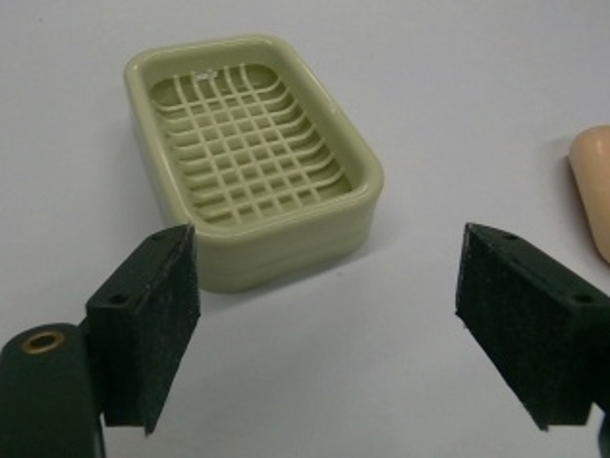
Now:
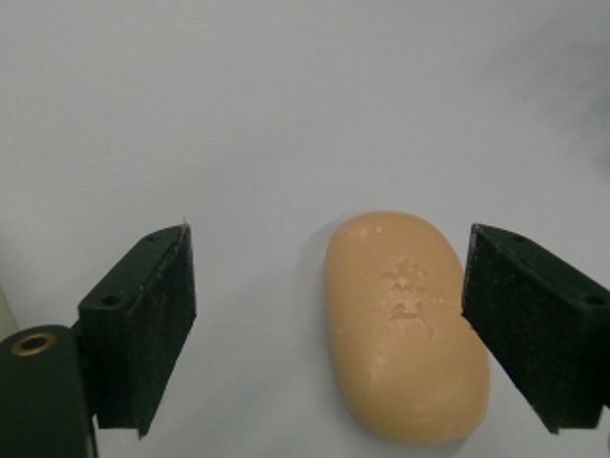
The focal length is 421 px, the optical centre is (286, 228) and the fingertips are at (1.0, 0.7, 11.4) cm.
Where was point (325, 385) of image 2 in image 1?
[574, 237]
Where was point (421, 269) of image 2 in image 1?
out of view
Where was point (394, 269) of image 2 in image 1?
out of view
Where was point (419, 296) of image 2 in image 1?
out of view
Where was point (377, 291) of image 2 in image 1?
out of view
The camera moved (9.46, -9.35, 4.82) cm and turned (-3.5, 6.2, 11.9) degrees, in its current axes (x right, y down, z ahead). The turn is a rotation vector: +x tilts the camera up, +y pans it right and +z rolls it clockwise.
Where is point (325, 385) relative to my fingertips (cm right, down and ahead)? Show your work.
Match in image 1: (574, 237)
Lens distortion: small
With the camera's turn undone = (574, 237) rotated by (3.5, -6.2, -11.9) degrees = (506, 160)
Shift in y = 160 − 385 = -225 px
Pixels from centre = 160 − 228 = -68 px
Depth = (focal length × move down − pixels from centre × move ahead) ÷ shift = (421 × (-9.35) − (-68) × 4.82) ÷ (-225) = (-3936.35 − (-327.76)) ÷ (-225) = -3608.59 ÷ (-225) = 16.0 cm
Right of the camera = (x − centre x) × depth ÷ focal length = (325 − 286) × 16.0 ÷ 421 = 1.5 cm
Down from the camera = (y − centre y) × depth ÷ focal length = (385 − 228) × 16.0 ÷ 421 = 6.0 cm
Offset = (right, down, depth) − fingertips = (1.5, 6.0, 16.0) − (1.0, 0.7, 11.4) = (0.5, 5.3, 4.6) cm
Would the fingertips close on that exact spot? no
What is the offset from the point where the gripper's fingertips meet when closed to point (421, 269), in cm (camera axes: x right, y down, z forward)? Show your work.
Match in image 1: out of view, so can't triangulate
Depth by eye ≈ 16.2 cm
Right of the camera = (x − centre x) × depth ÷ focal length = (421 − 286) × 16.2 ÷ 421 = 5.2 cm
Down from the camera = (y − centre y) × depth ÷ focal length = (269 − 228) × 16.2 ÷ 421 = 1.6 cm
Offset = (right, down, depth) − fingertips = (5.2, 1.6, 16.2) − (1.0, 0.7, 11.4) = (4.2, 0.9, 4.8) cm
Would the fingertips close on that exact spot? no
